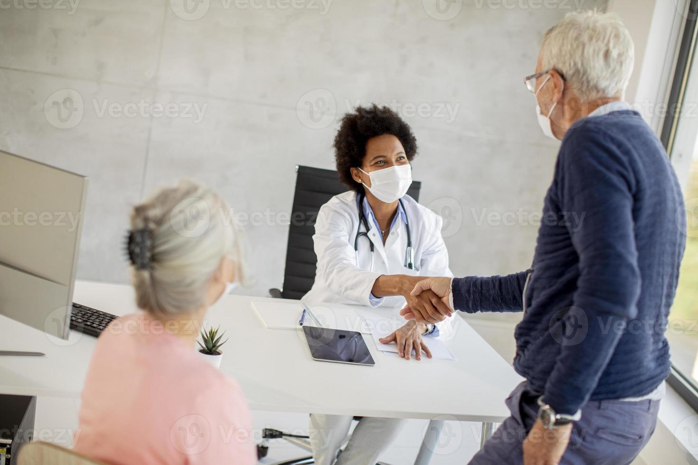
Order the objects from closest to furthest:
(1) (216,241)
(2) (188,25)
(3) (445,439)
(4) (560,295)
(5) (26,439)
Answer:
1. (1) (216,241)
2. (4) (560,295)
3. (5) (26,439)
4. (3) (445,439)
5. (2) (188,25)

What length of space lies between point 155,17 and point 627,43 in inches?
115

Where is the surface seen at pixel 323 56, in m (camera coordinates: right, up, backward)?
(-0.16, 1.07, -3.64)

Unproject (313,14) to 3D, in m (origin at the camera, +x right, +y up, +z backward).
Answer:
(-0.21, 1.30, -3.59)

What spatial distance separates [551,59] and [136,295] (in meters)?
1.00

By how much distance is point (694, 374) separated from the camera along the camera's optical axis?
2.71 metres

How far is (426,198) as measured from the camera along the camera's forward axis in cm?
391

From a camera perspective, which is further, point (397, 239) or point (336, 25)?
point (336, 25)

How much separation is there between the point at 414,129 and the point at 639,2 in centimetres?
141

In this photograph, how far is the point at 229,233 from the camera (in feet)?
3.52

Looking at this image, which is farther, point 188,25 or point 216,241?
point 188,25

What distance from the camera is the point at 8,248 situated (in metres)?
1.58

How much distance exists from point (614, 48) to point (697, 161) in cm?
198

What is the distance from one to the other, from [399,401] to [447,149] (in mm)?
2523

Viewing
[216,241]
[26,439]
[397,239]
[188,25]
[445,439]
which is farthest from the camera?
[188,25]

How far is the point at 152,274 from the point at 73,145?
2949mm

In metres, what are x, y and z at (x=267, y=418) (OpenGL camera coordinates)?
(-0.38, -0.88, -2.83)

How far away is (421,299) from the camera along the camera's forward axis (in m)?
1.97

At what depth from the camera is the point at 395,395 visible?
1.62 m

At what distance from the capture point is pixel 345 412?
1516 mm

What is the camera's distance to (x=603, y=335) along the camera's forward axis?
1.12 m

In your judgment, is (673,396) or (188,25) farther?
(188,25)

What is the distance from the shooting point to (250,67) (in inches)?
142
